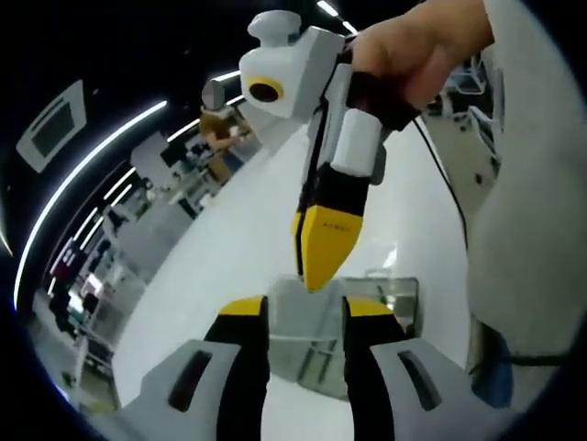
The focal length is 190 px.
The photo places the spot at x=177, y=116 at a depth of 355.5 cm.
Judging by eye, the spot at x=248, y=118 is 100.3 cm from the camera.
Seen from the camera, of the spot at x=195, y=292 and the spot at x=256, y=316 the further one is the spot at x=195, y=292.
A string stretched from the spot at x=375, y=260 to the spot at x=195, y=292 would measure 50.1 cm.
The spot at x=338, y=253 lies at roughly 9.0 cm from the camera.
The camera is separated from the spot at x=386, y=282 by 22.2 cm.
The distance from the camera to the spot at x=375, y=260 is 30.1 cm.
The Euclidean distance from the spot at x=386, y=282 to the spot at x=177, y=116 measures 516.8 cm.
